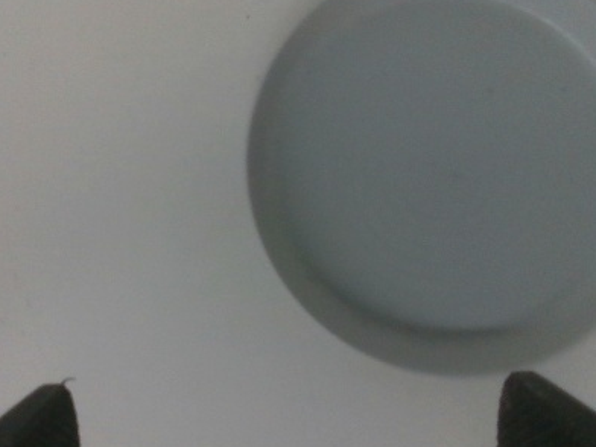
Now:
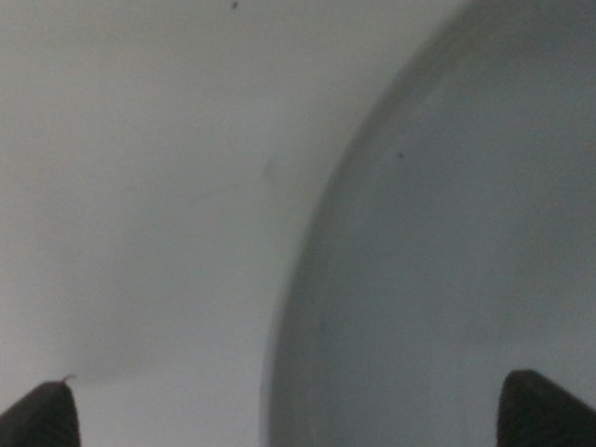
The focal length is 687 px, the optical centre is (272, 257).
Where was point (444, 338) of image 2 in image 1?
[343, 164]
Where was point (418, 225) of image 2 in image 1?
[331, 111]
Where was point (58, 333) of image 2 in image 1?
[176, 149]
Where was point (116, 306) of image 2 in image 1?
[201, 139]
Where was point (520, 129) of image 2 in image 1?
[375, 73]
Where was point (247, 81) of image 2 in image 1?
[260, 49]
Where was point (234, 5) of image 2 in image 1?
[257, 21]
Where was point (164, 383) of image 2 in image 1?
[218, 175]
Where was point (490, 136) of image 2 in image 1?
[361, 75]
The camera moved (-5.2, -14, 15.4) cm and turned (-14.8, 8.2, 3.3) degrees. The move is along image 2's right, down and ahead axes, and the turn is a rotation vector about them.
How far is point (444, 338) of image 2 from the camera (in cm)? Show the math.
Same point in image 1: (343, 164)
Lens distortion: small
Without the rotation = (343, 164) rotated by (14.8, -8.2, -3.3) degrees = (234, -28)
Shift in y = -28 - 338 = -366 px
Pixels from centre = -28 - 257 = -285 px
Depth = (focal length × move down - pixels from centre × move ahead) / shift = (687 × (-14) - (-285) × 15.4) / (-366) = (-9618 - (-4389)) / (-366) = -5229 / (-366) = 14.3 cm
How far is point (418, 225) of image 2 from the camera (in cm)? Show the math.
Same point in image 1: (331, 111)
Lens distortion: small
Without the rotation = (331, 111) rotated by (14.8, -8.2, -3.3) degrees = (218, -90)
Shift in y = -90 - 225 = -315 px
Pixels from centre = -90 - 257 = -347 px
Depth = (focal length × move down - pixels from centre × move ahead) / shift = (687 × (-14) - (-347) × 15.4) / (-315) = (-9618 - (-5343.8)) / (-315) = -4274.2 / (-315) = 13.6 cm
